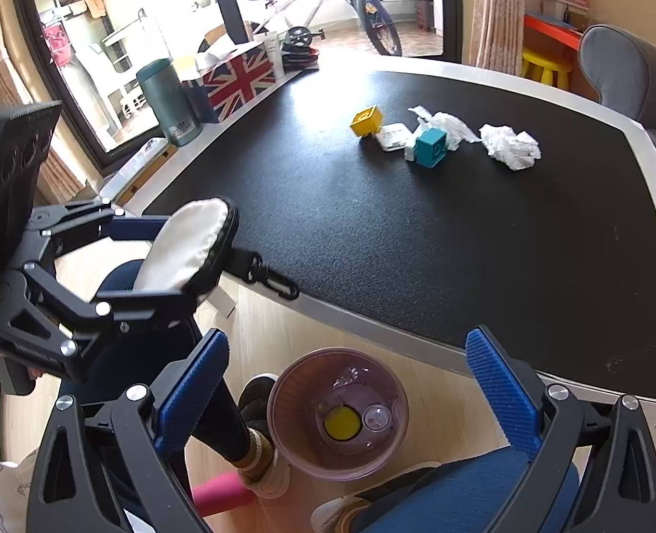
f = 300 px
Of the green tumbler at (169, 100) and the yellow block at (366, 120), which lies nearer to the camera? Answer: The yellow block.
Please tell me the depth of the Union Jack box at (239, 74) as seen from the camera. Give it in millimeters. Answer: About 432 mm.
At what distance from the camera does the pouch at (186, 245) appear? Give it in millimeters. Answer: About 158 mm.
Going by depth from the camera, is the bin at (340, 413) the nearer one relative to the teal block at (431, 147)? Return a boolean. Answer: False
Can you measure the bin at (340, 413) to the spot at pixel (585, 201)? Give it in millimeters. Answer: About 561 mm.
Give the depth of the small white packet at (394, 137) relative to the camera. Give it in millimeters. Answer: About 314 mm.
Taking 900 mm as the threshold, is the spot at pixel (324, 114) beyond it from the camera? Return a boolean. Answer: False
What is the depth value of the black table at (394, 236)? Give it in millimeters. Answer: About 248 mm.
